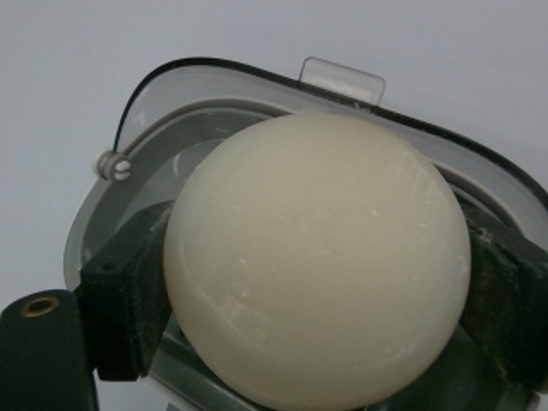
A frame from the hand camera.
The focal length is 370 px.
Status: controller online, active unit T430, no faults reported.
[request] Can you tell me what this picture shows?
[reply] A smooth, cream-white round object sits between two dark gripper fingers above a grey container with a clear lid, against a plain pale background.
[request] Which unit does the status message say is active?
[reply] Unit T430
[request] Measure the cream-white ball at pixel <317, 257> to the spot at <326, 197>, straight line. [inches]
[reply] About 0.4in.
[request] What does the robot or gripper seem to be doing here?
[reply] It seems to be holding a round object over an open container.
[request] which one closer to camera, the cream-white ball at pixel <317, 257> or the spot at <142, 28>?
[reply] I'd say the cream-white ball at pixel <317, 257>.
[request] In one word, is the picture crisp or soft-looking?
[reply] Soft
